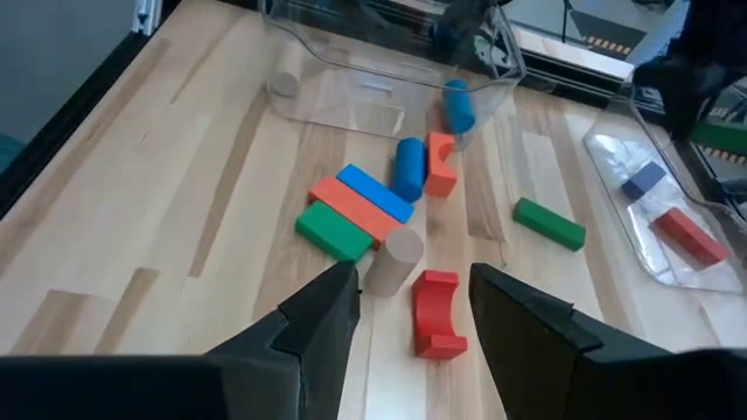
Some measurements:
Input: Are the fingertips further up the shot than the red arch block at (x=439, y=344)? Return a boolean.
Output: True.
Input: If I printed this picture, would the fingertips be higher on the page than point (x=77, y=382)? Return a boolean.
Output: True.
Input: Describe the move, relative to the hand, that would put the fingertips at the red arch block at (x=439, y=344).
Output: 3 centimetres right; 12 centimetres down; 12 centimetres forward.
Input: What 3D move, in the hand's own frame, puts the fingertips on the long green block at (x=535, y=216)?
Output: 15 centimetres right; 8 centimetres down; 26 centimetres forward.
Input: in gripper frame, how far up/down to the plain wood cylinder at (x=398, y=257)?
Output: 7 centimetres down.
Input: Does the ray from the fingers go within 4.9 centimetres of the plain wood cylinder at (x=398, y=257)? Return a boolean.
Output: False
